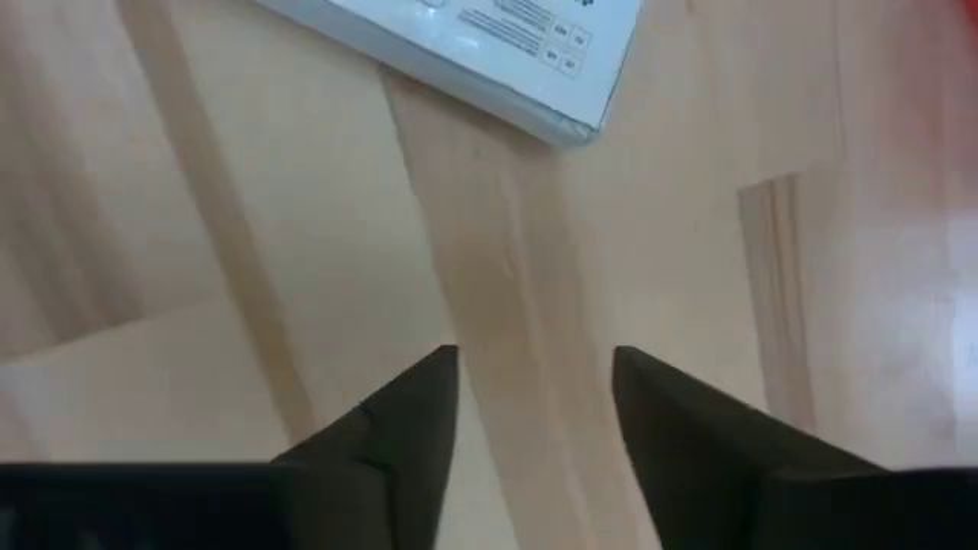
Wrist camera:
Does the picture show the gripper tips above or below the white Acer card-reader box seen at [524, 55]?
below
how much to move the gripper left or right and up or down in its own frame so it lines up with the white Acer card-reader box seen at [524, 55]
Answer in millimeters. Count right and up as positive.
(-3, 64)
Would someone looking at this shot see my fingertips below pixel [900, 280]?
yes
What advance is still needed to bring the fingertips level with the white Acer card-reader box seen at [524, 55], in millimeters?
30
